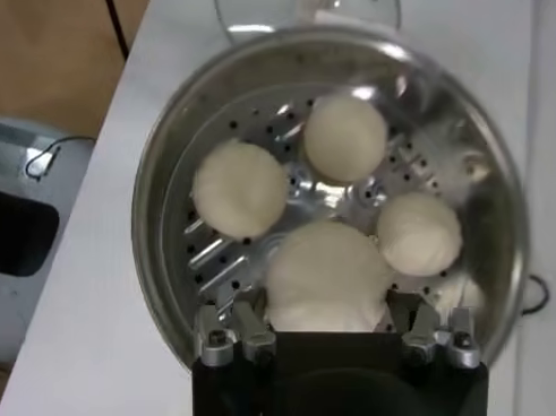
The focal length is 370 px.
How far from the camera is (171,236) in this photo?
0.30m

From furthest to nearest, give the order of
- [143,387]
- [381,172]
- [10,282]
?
[10,282], [143,387], [381,172]

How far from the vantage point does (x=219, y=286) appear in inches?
12.25

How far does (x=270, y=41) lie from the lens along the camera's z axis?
282 mm

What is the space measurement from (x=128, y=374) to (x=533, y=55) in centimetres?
75.7

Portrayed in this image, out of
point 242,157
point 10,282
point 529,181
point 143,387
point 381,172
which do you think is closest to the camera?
point 242,157

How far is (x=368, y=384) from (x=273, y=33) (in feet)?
0.83

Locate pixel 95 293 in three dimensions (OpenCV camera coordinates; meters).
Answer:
(-0.206, 0.097, 0.439)

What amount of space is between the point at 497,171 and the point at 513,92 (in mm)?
380

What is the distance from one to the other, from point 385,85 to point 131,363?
0.40 m

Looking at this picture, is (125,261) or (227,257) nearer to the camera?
(227,257)

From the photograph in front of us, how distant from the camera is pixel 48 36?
127.1 centimetres

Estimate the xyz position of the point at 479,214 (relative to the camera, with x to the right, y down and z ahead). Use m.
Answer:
(0.175, 0.005, 0.307)

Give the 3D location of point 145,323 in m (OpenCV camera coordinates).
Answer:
(-0.150, 0.133, 0.436)

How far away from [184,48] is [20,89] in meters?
0.99

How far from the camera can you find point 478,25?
0.58 m

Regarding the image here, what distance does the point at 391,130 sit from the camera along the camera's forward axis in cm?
34.9

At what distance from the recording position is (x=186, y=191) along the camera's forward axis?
1.047ft

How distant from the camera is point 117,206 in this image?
0.46 m

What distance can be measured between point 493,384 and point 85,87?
4.411ft

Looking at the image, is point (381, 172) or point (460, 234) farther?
point (381, 172)

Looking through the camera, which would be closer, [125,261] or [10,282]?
[125,261]

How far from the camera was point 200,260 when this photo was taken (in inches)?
12.37
